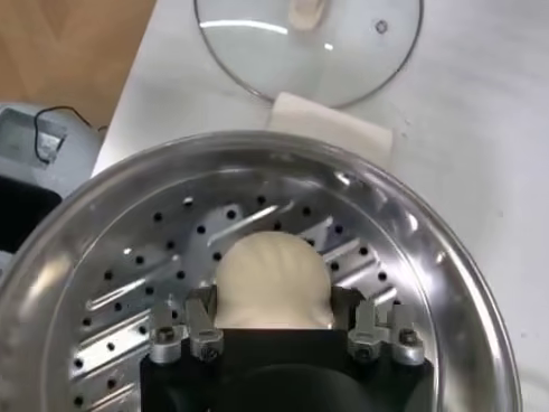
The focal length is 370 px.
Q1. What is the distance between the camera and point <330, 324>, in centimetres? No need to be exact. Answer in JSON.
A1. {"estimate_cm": 22}

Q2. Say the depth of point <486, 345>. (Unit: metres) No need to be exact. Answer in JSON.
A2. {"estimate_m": 0.21}

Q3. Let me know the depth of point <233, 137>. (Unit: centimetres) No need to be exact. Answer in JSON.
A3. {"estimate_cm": 21}

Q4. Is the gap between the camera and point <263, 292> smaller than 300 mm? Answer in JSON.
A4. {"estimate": true}

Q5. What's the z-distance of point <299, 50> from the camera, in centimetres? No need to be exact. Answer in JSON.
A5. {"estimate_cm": 45}

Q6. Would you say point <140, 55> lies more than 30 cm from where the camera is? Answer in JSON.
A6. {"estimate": true}

